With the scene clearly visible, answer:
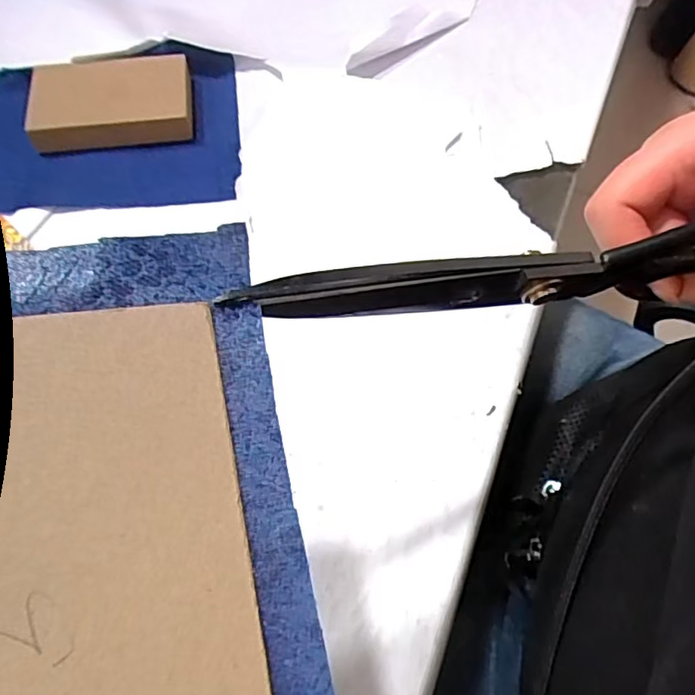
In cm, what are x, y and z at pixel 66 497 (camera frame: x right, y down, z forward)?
(-6.7, 3.6, 13.8)

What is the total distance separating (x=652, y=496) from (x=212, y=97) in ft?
1.25

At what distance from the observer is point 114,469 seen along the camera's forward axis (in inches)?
5.62

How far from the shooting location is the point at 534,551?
0.34 meters

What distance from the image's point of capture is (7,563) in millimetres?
131

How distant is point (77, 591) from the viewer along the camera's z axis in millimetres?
134

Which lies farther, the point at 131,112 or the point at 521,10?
the point at 521,10

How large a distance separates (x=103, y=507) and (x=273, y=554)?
4.4 cm

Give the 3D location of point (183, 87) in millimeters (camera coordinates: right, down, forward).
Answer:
(-116, -184, 409)

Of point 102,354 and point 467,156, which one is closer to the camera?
point 102,354

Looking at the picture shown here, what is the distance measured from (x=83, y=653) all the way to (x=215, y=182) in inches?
12.32

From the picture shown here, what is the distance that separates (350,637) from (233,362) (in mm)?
175

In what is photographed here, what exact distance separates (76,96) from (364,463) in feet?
1.05

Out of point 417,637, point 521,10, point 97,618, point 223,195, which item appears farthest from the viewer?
point 521,10

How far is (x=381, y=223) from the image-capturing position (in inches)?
15.65

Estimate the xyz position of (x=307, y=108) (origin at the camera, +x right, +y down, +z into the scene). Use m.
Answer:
(-0.029, -0.176, 0.425)

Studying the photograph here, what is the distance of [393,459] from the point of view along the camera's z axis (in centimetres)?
30.8

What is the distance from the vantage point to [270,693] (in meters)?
0.14

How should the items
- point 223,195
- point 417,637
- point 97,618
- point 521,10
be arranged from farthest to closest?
1. point 521,10
2. point 223,195
3. point 417,637
4. point 97,618

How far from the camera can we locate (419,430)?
1.035 ft

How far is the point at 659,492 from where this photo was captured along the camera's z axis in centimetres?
25.4

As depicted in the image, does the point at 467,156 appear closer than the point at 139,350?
No

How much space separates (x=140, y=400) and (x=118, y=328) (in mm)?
20
